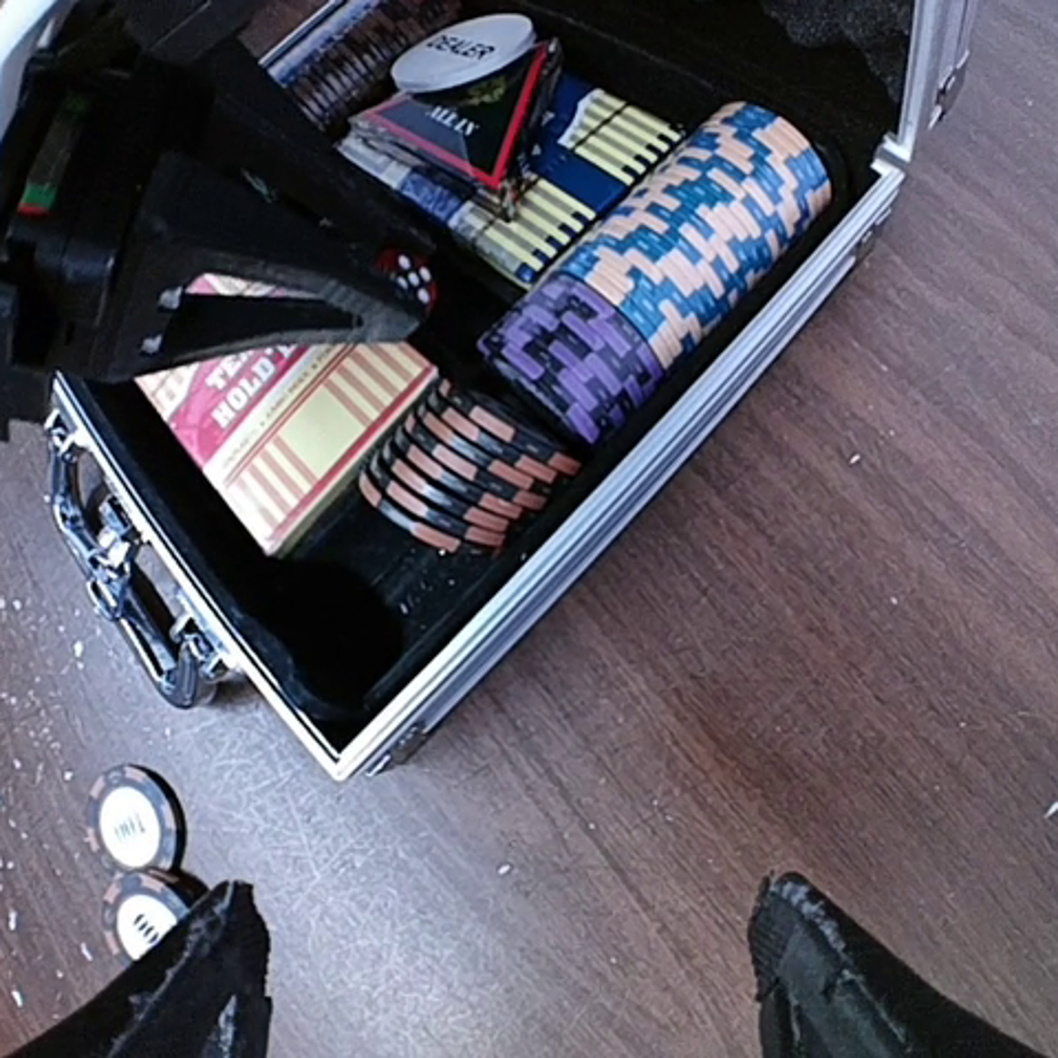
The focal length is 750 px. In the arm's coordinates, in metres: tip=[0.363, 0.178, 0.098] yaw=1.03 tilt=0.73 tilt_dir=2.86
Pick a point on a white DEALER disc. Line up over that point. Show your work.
White DEALER disc: at (466, 54)
Going straight down, the gripper lands at: (590, 840)
Gap right in the image ≈ -0.019 m
Gap up in the image ≈ 0.217 m
Image right, in the arm's axes = (cos(yaw), sin(yaw)) = (cos(1.03), sin(1.03)) = (0.515, 0.857)
Image up, in the arm's axes = (-sin(yaw), cos(yaw)) = (-0.857, 0.515)
Move = gap right × image right + gap up × image up = -0.019 × (0.515, 0.857) + 0.217 × (-0.857, 0.515) = (-0.196, 0.095) m
New position = tip + move = (0.363, 0.178) + (-0.196, 0.095) = (0.167, 0.273) m
Length of the move = √((-0.196)² + 0.095²) = 0.218 m
Already lined up (within 0.02 m)? 0.218 ≥ 0.02, so no
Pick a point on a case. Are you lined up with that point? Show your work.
Case: at (362, 633)
Going straight down, the gripper lands at: (590, 840)
Gap right in the image ≈ -0.057 m
Gap up in the image ≈ 0.053 m
Image right, in the arm's axes = (cos(yaw), sin(yaw)) = (cos(1.03), sin(1.03)) = (0.515, 0.857)
Image up, in the arm's axes = (-sin(yaw), cos(yaw)) = (-0.857, 0.515)
Move = gap right × image right + gap up × image up = -0.057 × (0.515, 0.857) + 0.053 × (-0.857, 0.515) = (-0.075, -0.022) m
New position = tip + move = (0.363, 0.178) + (-0.075, -0.022) = (0.288, 0.156) m
Length of the move = √((-0.075)² + (-0.022)²) = 0.078 m
Lined up (within 0.02 m)? 0.078 ≥ 0.02, so no
